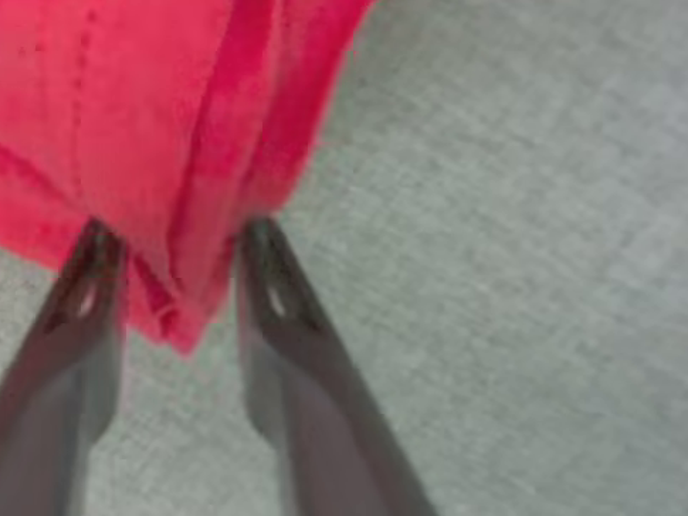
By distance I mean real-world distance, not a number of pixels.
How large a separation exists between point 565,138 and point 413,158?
0.083ft

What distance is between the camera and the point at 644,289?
0.460ft

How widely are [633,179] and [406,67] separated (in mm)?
44

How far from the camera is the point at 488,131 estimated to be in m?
0.125

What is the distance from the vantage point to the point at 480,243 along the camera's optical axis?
0.433ft

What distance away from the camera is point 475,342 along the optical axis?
139mm

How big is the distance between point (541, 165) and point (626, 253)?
2.3 cm

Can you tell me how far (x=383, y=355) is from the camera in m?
0.137

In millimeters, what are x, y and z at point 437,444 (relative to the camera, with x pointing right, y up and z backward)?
(17, -35, -146)

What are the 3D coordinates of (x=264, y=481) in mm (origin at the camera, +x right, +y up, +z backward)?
(-16, -44, -144)

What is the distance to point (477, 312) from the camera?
0.449ft

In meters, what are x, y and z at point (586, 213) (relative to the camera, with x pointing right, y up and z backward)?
(0.040, 0.008, -0.133)

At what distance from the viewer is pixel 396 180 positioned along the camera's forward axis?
0.412 ft

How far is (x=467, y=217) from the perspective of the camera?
13.0cm

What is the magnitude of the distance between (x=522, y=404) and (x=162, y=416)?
68mm

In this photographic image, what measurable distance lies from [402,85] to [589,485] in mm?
88

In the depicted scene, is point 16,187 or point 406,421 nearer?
point 16,187

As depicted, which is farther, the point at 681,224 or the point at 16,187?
the point at 681,224

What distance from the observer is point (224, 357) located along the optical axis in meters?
0.134

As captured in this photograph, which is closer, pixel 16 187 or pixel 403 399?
pixel 16 187

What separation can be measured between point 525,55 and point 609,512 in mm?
92
